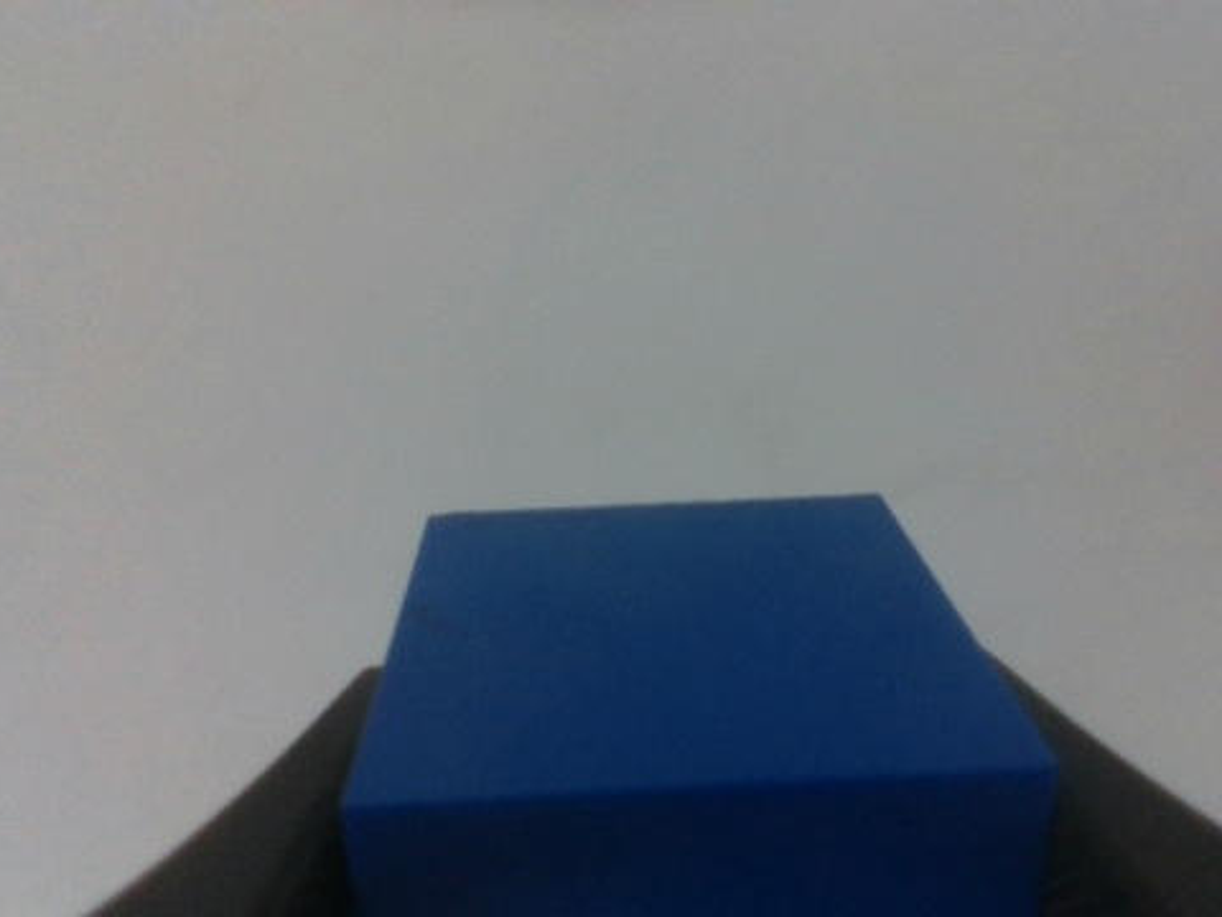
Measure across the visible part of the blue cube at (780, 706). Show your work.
Real span ≈ 5.7 cm
Opposite edges: (372, 706), (1019, 706)
Span in the image = 1019 − 372 = 647 px
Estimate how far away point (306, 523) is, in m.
0.280
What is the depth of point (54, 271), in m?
0.268
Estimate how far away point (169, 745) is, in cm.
29.0
